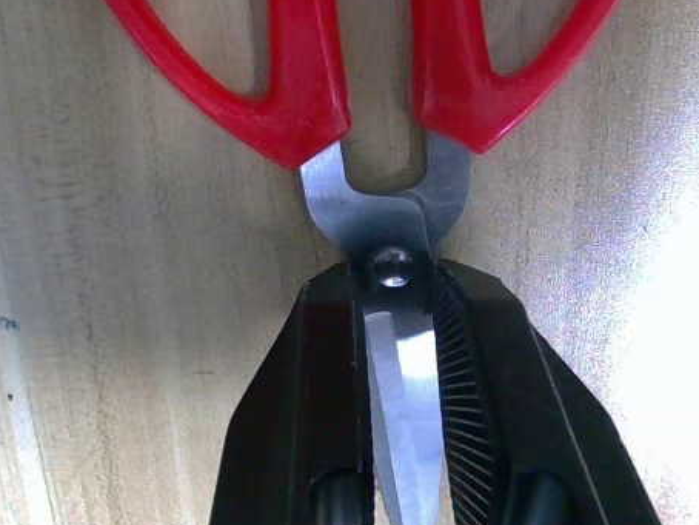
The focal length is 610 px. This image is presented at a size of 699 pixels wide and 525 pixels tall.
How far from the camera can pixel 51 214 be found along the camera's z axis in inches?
4.10

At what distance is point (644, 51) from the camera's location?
3.68 inches

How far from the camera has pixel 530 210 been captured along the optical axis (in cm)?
10.2

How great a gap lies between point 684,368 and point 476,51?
7.0cm

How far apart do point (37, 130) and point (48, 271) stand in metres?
0.026

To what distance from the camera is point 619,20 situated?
0.302 feet

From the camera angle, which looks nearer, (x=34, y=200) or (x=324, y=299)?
(x=324, y=299)

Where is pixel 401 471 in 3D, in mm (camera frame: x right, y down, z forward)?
(9, 37, 111)

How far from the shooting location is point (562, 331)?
4.33 inches

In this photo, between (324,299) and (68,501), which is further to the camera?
(68,501)

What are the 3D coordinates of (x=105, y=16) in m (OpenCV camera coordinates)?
(-0.038, -0.039, 0.092)

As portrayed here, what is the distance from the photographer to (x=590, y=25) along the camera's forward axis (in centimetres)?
8.9

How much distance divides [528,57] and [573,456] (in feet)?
0.197

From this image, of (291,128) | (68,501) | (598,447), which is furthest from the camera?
(68,501)

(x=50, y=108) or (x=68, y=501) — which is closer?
(x=50, y=108)

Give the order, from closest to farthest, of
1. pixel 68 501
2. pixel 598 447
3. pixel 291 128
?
pixel 598 447, pixel 291 128, pixel 68 501

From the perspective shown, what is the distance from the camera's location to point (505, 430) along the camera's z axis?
0.064 meters

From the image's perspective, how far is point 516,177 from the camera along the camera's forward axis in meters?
0.100

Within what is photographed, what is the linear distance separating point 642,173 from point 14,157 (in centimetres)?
10.6

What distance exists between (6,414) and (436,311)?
0.088 metres

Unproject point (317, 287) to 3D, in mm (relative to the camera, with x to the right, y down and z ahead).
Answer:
(-4, 3, 85)

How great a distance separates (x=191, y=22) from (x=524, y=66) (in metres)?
0.052

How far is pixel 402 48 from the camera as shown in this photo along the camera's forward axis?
9.2 cm
